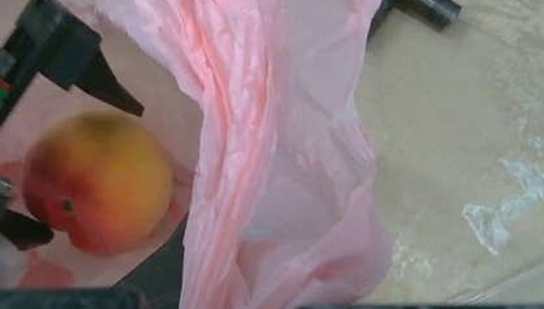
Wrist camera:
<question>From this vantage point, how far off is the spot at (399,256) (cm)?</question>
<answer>36 centimeters.</answer>
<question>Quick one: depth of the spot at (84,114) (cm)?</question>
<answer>30 centimeters.</answer>
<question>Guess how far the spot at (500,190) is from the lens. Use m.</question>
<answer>0.36 meters.</answer>
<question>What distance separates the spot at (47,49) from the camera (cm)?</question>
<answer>18 centimeters.</answer>
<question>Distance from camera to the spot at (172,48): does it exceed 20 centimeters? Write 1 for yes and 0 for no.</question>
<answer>0</answer>
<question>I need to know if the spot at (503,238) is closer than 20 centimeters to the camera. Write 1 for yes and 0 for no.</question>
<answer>0</answer>
